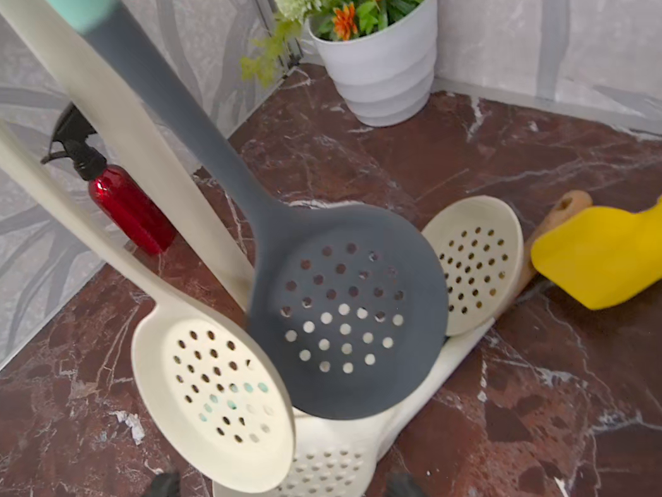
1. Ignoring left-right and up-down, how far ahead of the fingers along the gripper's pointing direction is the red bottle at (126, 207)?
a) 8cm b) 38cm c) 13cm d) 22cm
b
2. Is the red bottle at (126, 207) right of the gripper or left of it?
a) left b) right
a
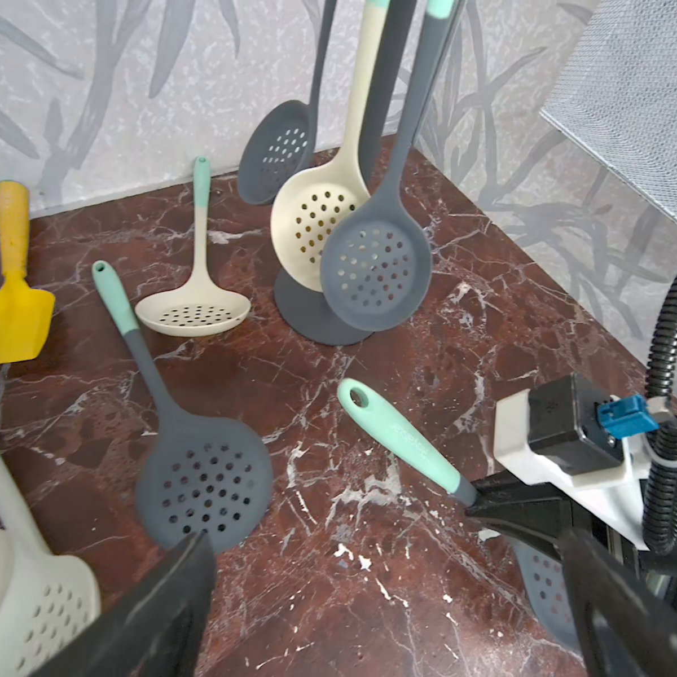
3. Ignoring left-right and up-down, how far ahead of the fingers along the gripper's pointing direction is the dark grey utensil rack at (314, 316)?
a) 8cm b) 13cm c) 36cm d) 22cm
c
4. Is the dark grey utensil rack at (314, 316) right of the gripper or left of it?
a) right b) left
b
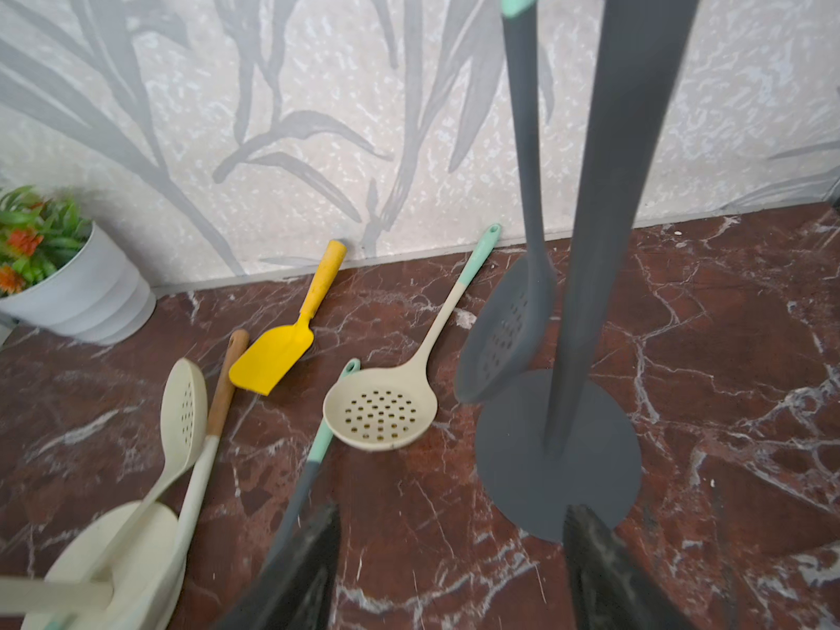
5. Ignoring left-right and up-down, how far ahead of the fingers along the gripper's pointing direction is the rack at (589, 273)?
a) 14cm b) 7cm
b
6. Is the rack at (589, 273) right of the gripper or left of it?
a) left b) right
b
